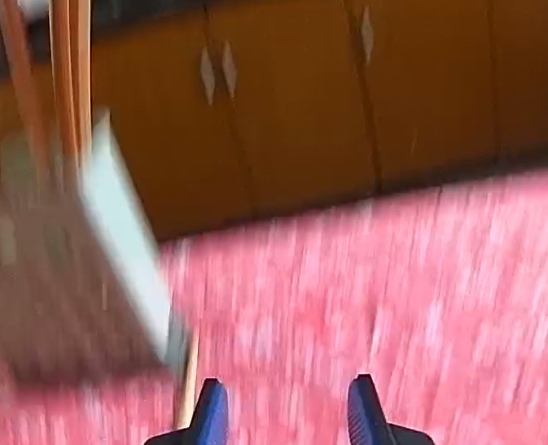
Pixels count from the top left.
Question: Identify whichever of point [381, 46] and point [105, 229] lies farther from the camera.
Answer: point [381, 46]

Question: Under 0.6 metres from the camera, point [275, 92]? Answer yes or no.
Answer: no

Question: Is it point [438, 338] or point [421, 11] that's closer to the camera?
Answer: point [438, 338]

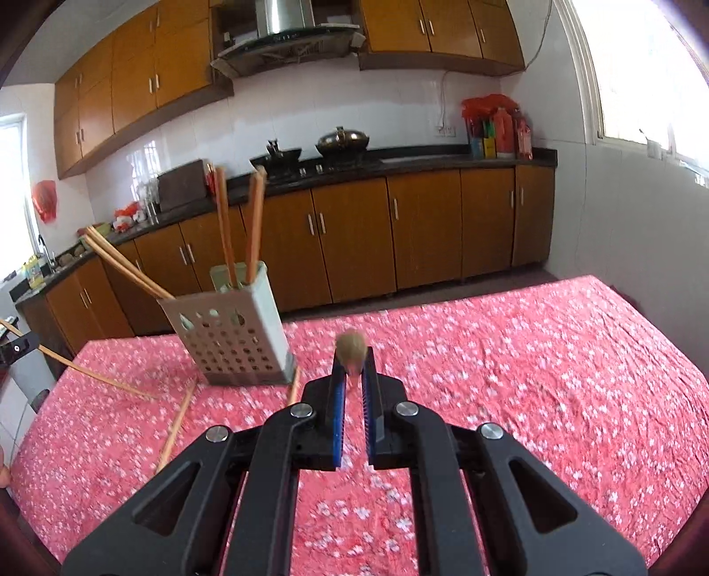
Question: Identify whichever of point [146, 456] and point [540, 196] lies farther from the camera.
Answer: point [540, 196]

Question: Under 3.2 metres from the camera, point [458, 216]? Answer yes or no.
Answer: yes

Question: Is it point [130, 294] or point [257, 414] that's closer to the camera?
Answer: point [257, 414]

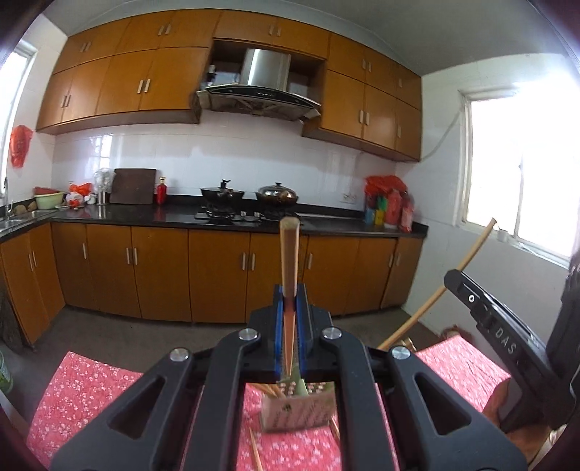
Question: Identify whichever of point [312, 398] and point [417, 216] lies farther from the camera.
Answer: point [417, 216]

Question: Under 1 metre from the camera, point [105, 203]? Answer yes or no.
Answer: no

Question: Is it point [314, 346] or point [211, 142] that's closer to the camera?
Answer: point [314, 346]

